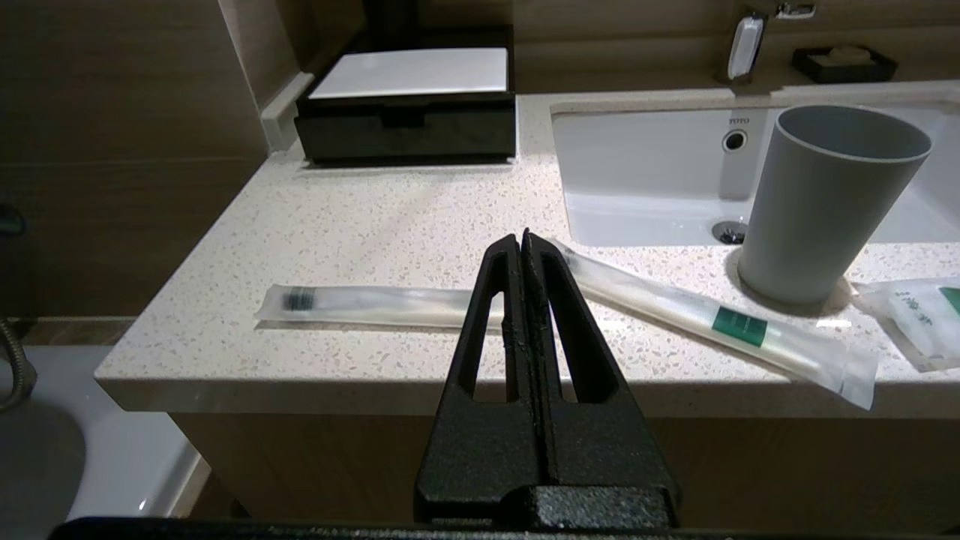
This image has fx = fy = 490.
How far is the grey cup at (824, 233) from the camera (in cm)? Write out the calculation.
True size ≈ 12.3 cm
Opposite edges: (805, 303), (861, 108)
Size in the image = √((861 − 805)² + (303 − 108)²) = 203 px
Depth = focal length × true size / size in the image = 490 × 12.3 / 203 = 29.7 cm
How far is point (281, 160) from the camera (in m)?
0.524
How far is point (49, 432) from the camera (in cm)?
56.7
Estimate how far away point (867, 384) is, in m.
0.264
